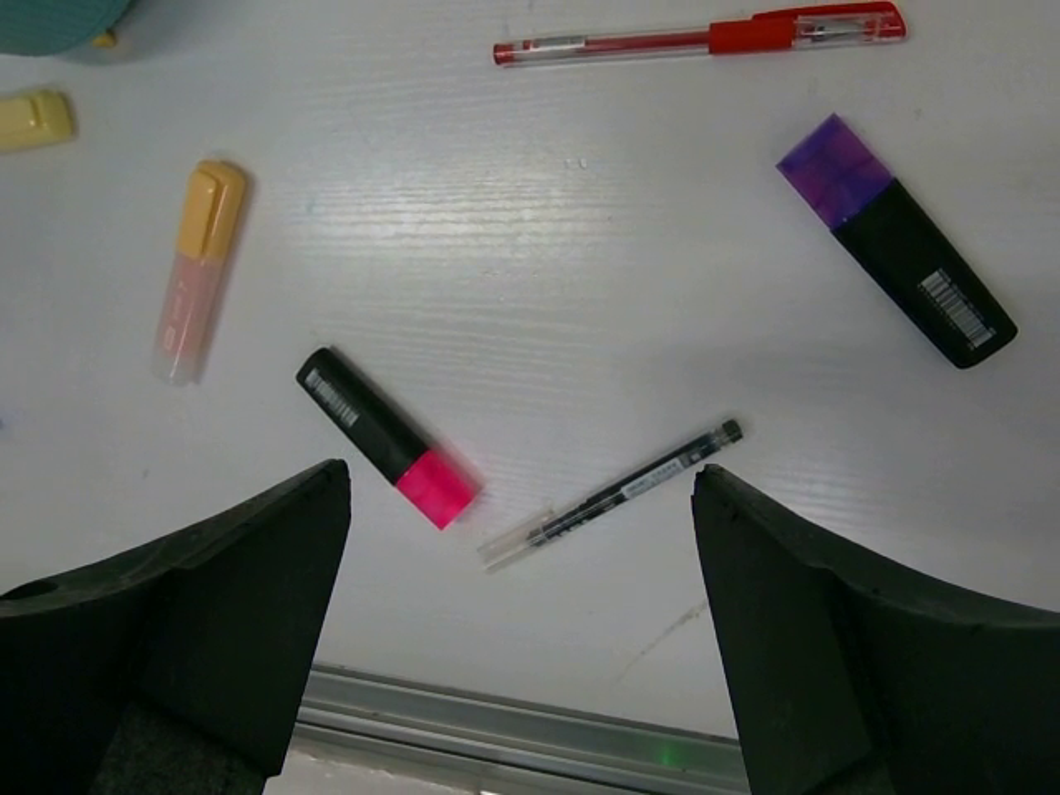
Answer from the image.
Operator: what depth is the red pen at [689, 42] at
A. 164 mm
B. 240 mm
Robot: B
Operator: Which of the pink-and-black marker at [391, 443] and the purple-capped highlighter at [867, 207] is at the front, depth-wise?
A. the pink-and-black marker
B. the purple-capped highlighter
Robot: B
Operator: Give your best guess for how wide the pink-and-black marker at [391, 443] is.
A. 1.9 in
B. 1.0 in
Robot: B
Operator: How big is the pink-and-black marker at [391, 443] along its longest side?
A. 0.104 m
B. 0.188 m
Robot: A
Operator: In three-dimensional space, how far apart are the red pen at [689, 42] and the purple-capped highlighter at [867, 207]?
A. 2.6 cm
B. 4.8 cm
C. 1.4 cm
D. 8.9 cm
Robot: D
